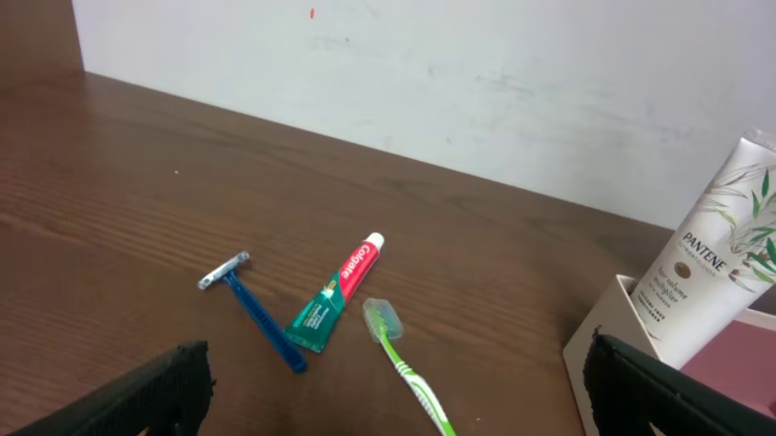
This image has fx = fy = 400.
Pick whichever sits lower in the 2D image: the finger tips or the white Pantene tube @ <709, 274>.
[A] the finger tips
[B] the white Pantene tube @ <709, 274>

A

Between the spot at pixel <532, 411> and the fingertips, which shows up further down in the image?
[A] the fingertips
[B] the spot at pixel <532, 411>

B

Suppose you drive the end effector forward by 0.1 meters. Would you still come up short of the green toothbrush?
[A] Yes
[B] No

A

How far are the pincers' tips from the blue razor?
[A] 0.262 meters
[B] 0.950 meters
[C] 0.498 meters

A

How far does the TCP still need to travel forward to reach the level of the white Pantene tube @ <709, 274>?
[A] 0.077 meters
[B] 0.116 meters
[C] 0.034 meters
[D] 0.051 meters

B

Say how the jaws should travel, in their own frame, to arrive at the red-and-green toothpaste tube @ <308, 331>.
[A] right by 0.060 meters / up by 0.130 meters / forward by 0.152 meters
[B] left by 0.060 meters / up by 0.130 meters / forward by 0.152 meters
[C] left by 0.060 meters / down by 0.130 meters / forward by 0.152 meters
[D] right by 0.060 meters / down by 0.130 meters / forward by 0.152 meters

C

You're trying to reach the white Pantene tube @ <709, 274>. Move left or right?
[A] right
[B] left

A

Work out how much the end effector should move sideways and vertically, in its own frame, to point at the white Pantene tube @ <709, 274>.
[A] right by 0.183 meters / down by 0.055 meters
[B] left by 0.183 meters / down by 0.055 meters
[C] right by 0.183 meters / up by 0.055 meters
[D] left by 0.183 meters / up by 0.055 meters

A

